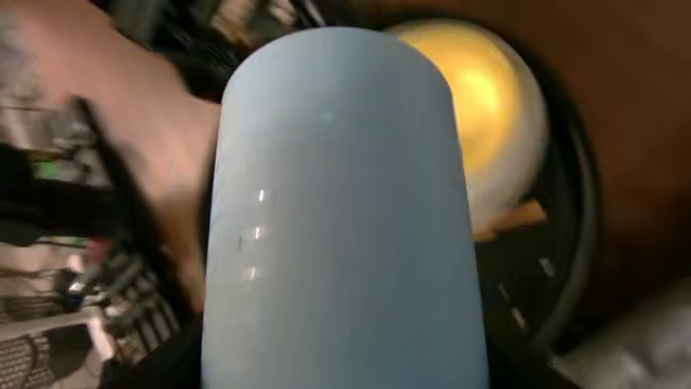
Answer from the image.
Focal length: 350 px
Which has the lower depth value, the cup @ (340, 216) or pixel (603, 214)?
Answer:
the cup @ (340, 216)
please estimate depth for pixel (288, 243)
Give it in cm.
Answer:
about 6.5 cm
how far away is pixel (407, 158) from the camera in this shot
Give it in cm.
Answer:
about 7.3 cm
I'd like the distance from the camera to pixel (389, 110). Give it in cm.
Answer:
about 7.6 cm
Depth reading at pixel (517, 180) (cm)?
Answer:
about 28.0 cm
